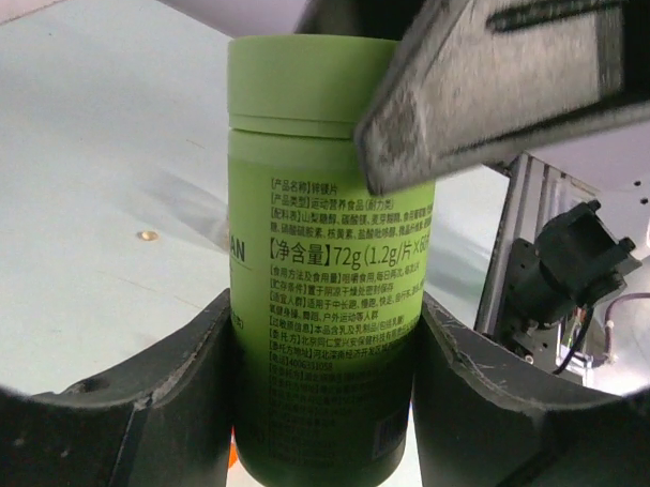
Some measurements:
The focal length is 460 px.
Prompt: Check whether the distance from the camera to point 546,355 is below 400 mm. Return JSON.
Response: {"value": false}

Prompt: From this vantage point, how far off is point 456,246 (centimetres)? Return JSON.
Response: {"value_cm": 57.5}

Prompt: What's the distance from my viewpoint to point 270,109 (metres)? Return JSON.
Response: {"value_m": 0.090}

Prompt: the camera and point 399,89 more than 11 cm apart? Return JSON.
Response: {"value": false}

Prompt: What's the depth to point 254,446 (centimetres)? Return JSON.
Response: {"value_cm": 11.5}

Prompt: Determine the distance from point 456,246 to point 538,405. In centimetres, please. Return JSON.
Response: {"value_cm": 54.1}

